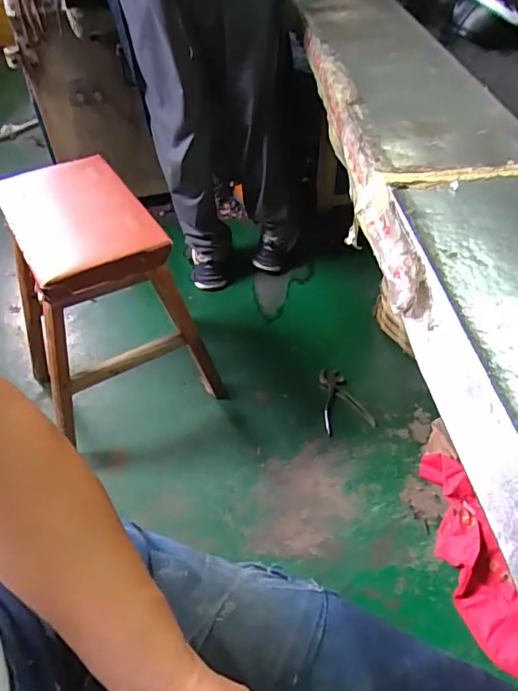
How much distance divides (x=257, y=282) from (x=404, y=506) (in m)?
0.73

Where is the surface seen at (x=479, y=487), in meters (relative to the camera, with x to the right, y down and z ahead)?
(0.160, 0.103, 0.360)

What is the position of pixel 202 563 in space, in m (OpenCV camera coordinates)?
(-0.051, 0.196, 0.446)

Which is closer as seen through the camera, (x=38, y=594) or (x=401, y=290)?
(x=38, y=594)

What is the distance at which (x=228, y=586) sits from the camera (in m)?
0.43

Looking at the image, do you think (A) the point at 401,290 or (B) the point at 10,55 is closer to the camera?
(A) the point at 401,290

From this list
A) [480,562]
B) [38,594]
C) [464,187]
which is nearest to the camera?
[38,594]

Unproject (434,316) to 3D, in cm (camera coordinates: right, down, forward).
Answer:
(16.0, -2.6, 45.2)

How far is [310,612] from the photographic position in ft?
1.40

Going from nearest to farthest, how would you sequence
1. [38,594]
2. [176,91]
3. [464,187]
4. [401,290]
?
[38,594], [401,290], [464,187], [176,91]

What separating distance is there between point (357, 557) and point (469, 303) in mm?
663

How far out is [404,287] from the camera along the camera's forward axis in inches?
19.21

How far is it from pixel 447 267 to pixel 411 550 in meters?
0.66

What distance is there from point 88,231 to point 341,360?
0.67 m

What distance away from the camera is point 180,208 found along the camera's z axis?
4.392 feet

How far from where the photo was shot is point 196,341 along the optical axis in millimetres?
1044

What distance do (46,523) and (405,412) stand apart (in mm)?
948

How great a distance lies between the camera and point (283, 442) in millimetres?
1118

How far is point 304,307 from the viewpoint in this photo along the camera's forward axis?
1.37 m

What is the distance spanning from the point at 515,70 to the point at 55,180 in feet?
2.88

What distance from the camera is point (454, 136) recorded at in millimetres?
646

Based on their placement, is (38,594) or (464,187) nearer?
(38,594)

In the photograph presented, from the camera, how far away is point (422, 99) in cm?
73.3
